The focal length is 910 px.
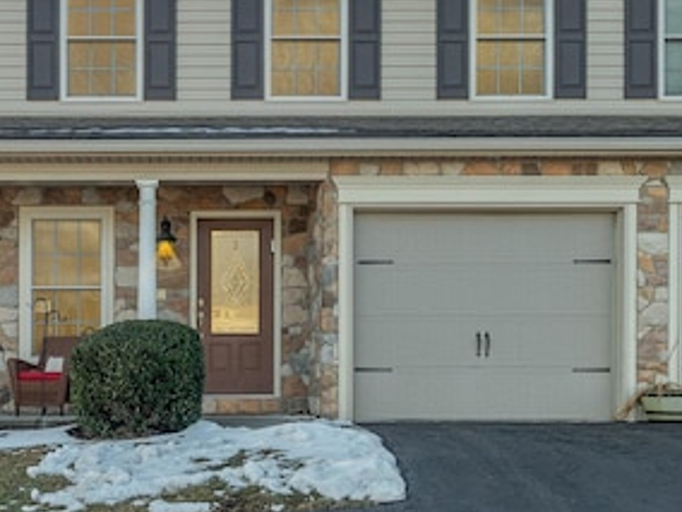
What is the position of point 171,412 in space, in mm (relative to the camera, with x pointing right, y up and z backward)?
(-1624, -1487, -8636)

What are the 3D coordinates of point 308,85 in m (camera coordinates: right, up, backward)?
(-0.39, 2.02, -10.70)

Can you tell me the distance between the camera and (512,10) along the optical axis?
11009 millimetres

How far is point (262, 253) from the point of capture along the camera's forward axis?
10.8 meters

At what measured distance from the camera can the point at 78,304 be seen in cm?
1051

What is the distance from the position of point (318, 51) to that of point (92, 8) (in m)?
2.75

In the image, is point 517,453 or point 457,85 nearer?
point 517,453

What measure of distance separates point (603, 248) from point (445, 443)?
309 centimetres

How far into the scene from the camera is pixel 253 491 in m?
6.74

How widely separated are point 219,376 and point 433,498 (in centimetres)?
454

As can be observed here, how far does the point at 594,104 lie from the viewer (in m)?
11.0

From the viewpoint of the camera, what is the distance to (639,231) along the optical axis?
1015 cm

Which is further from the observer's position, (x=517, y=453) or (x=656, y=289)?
(x=656, y=289)

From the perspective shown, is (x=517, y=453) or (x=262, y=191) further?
(x=262, y=191)

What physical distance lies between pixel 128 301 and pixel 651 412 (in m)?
5.79

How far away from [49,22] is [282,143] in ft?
11.1

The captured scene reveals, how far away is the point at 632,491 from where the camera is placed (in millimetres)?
7215

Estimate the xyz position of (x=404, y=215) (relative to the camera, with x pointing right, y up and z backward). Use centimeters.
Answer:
(66, 45, -1007)

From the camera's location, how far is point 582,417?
1031cm

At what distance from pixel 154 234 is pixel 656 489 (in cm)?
533

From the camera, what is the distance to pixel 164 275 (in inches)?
419
